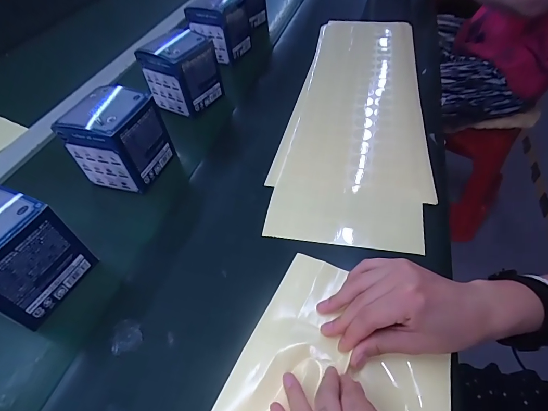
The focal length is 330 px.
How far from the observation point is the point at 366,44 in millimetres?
795

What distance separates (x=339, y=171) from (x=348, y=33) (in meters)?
0.311

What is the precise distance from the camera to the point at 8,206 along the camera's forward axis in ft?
0.968

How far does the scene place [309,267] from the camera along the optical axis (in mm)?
329

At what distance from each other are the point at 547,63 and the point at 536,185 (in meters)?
0.779

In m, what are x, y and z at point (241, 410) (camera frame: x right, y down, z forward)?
(-0.023, 0.152, 0.251)

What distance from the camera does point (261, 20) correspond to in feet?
2.368

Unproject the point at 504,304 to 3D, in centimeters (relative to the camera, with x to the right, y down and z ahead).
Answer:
(18.1, 7.7, 25.1)

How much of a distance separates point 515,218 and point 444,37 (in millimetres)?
861

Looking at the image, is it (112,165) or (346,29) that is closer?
(112,165)

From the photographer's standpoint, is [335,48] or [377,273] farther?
[335,48]

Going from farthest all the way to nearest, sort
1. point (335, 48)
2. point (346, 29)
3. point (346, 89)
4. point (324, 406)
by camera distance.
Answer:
point (346, 89), point (335, 48), point (346, 29), point (324, 406)

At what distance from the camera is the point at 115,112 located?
0.380 meters

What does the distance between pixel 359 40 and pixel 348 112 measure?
213 mm

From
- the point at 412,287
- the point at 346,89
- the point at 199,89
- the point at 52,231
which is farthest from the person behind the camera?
the point at 346,89

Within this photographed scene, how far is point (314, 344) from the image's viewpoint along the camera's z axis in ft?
0.908

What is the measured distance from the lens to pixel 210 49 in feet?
1.611

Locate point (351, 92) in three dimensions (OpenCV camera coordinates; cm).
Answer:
(22.7, -33.1, 95.9)

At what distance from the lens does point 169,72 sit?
47.2 cm

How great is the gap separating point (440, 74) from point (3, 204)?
2.793 feet

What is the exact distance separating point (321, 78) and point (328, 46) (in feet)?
0.363

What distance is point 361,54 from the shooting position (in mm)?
828

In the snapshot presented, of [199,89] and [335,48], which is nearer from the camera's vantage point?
[199,89]
